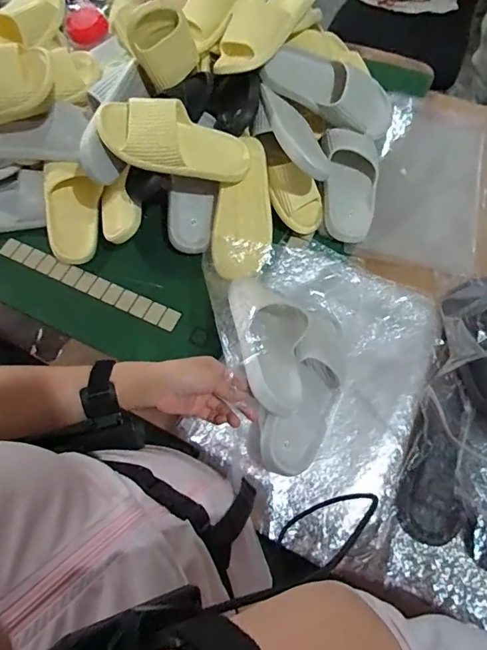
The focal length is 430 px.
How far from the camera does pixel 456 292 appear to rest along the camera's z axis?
71.1 centimetres

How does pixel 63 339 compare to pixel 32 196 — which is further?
pixel 32 196

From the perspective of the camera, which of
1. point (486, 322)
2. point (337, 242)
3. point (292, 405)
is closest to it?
point (292, 405)

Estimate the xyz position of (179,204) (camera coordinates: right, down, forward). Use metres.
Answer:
(-0.117, -0.219, 0.780)

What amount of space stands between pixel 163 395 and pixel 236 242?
0.36 meters

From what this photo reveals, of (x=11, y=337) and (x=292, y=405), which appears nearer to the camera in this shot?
(x=292, y=405)

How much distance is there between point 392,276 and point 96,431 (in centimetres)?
55.2

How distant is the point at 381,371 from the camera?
689 mm

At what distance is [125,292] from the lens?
0.77 m

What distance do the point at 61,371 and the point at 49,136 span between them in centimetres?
53.0

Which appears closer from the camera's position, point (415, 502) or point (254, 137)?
point (415, 502)

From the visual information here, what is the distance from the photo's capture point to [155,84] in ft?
2.46

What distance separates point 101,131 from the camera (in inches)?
25.59

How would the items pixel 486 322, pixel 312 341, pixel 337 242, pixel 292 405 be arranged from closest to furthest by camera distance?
pixel 292 405, pixel 486 322, pixel 312 341, pixel 337 242

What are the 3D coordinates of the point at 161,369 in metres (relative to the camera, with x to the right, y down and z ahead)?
(-0.089, 0.049, 0.463)

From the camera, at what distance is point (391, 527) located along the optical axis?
606 mm

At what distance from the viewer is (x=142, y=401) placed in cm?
46.3

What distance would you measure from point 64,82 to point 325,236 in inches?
21.52

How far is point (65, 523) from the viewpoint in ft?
0.81

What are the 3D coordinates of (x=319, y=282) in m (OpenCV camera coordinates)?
(0.132, -0.075, 0.745)

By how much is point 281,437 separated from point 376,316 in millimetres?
268

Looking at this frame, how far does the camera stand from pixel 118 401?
0.45 meters

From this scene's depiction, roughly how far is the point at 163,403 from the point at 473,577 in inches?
19.34
